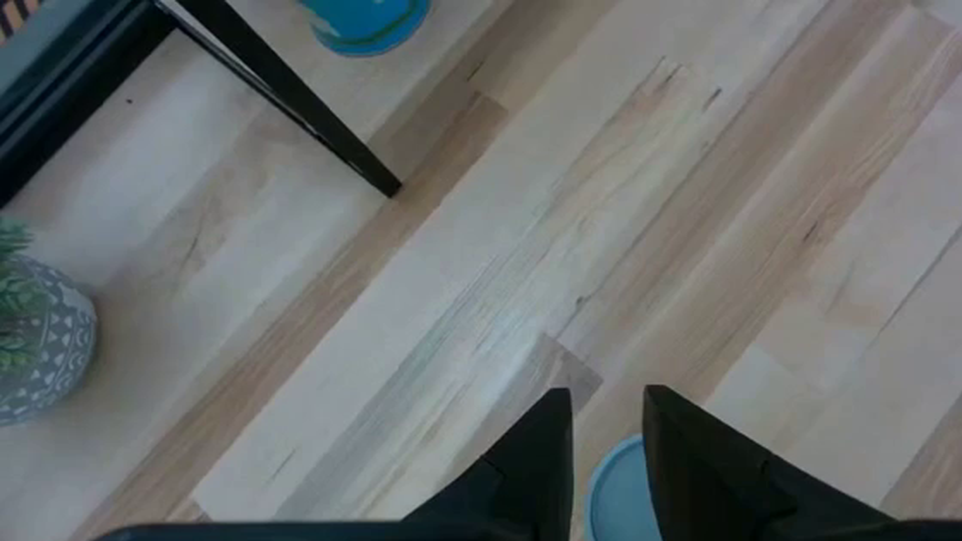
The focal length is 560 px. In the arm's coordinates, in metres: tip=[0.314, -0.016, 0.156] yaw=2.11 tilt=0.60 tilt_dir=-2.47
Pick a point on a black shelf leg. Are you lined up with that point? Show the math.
Black shelf leg: pixel (275, 86)
Going straight down, the gripper lands at: (609, 436)
Offset right in the picture ≈ -0.123 m
Offset up in the picture ≈ 0.129 m
Picture right, in the arm's axes = (cos(yaw), sin(yaw)) = (cos(2.11), sin(2.11)) = (-0.513, 0.858)
Picture up, in the arm's axes = (-sin(yaw), cos(yaw)) = (-0.858, -0.513)
Move = offset right × picture right + offset up × picture up = -0.123 × (-0.513, 0.858) + 0.129 × (-0.858, -0.513) = (-0.048, -0.172) m
Goal = tip + move = (0.314, -0.016) + (-0.048, -0.172) = (0.266, -0.188) m
Distance to move = √((-0.048)² + (-0.172)²) = 0.179 m
Lined up (within 0.02 m)? 0.179 ≥ 0.02, so no
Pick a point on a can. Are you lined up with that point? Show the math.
Can: pixel (622, 514)
Going straight down, the gripper lands at: (609, 436)
Offset right in the picture ≈ 0.005 m
Offset up in the picture ≈ -0.031 m
Picture right, in the arm's axes = (cos(yaw), sin(yaw)) = (cos(2.11), sin(2.11)) = (-0.513, 0.858)
Picture up, in the arm's axes = (-sin(yaw), cos(yaw)) = (-0.858, -0.513)
Move = offset right × picture right + offset up × picture up = 0.005 × (-0.513, 0.858) + (-0.031) × (-0.858, -0.513) = (0.024, 0.020) m
Goal = tip + move = (0.314, -0.016) + (0.024, 0.020) = (0.338, 0.004) m
Distance to move = √(0.024² + 0.020²) = 0.031 m
Lined up (within 0.02 m)? 0.031 ≥ 0.02, so no
